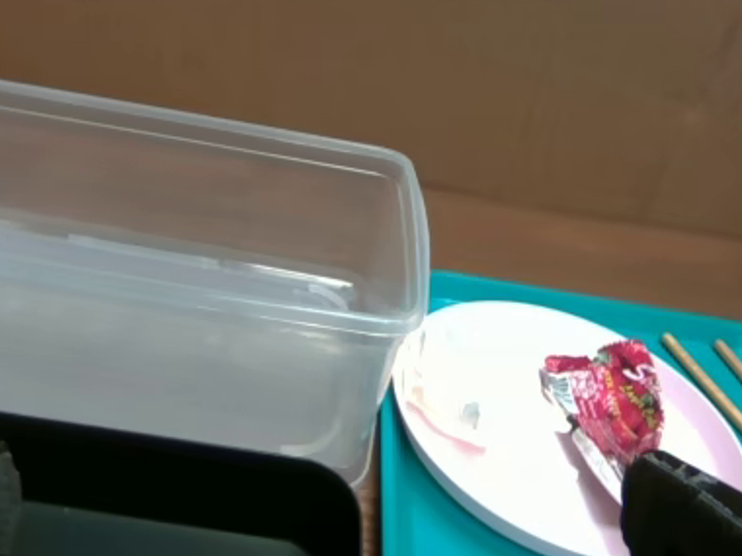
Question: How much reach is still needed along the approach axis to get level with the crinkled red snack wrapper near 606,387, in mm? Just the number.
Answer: 204

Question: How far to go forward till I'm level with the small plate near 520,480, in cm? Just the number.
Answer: 15.8

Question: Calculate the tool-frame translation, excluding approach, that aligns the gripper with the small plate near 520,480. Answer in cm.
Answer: right: 9.6, then down: 16.5

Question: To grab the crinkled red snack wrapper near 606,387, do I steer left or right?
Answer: right

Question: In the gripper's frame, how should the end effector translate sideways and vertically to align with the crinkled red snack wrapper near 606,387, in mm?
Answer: right: 152, then down: 143

